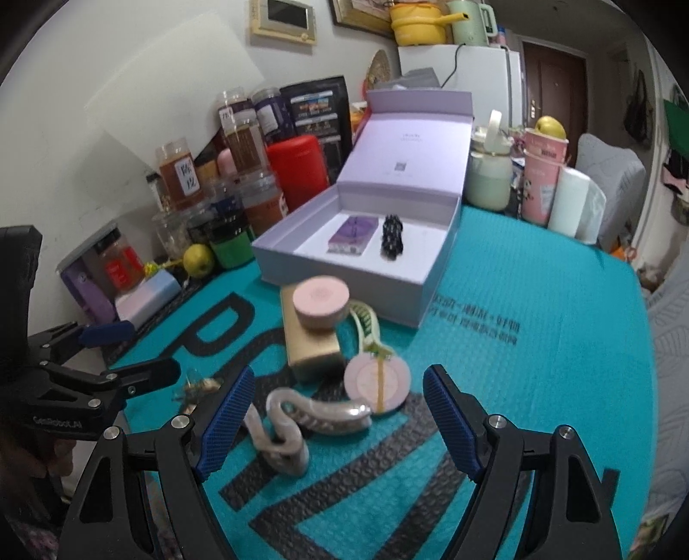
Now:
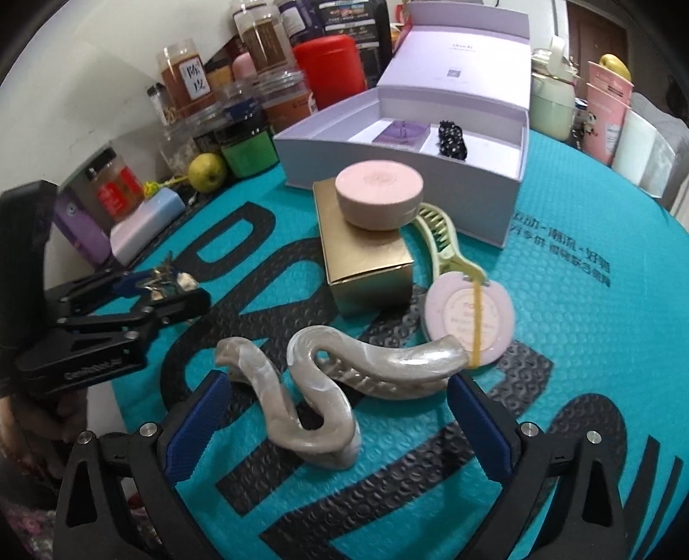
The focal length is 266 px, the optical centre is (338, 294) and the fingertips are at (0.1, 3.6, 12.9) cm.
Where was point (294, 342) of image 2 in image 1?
[270, 397]
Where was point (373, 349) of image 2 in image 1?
[313, 402]
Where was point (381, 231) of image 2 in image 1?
[322, 329]
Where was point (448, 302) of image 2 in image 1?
[359, 374]
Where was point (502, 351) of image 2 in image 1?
[401, 402]
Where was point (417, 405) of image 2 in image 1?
[348, 438]
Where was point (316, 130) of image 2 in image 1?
[284, 233]
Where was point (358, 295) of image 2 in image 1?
[309, 370]
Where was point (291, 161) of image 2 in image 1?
[263, 263]
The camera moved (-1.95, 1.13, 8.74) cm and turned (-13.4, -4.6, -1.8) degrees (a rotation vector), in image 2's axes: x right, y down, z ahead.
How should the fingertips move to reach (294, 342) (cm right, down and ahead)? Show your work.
Match in image 1: (270, 397)
Lens distortion: too large to triangulate
Depth ≈ 11.8 cm
Right of the camera = (x − centre x) × depth / focal length = (294 − 338) × 11.8 / 266 = -2.0 cm
Down from the camera = (y − centre y) × depth / focal length = (342 − 294) × 11.8 / 266 = 2.1 cm
Offset = (right, down, depth) − fingertips = (-2.0, 2.1, 11.8) − (0.1, 3.6, 12.9) = (-2.1, -1.5, -1.1) cm
Between the fingers? maybe
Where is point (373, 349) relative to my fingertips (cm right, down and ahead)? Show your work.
Match in image 1: (313, 402)
Lens distortion: too large to triangulate
Depth ≈ 11.0 cm
Right of the camera = (x − centre x) × depth / focal length = (373 − 338) × 11.0 / 266 = 1.4 cm
Down from the camera = (y − centre y) × depth / focal length = (349 − 294) × 11.0 / 266 = 2.3 cm
Offset = (right, down, depth) − fingertips = (1.4, 2.3, 11.0) − (0.1, 3.6, 12.9) = (1.3, -1.3, -1.9) cm
Between the fingers? maybe
